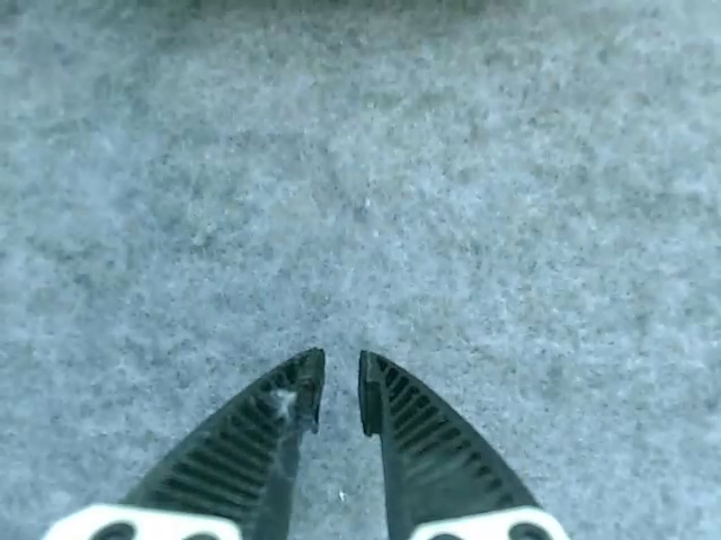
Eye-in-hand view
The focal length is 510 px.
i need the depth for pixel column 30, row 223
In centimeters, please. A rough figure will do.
15
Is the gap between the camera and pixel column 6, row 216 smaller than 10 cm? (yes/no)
No.
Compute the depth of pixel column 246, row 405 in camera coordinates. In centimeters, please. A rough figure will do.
10
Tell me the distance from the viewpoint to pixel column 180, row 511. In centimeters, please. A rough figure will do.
8
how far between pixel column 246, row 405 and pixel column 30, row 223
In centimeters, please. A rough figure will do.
9
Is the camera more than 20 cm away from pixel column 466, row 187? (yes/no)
No.
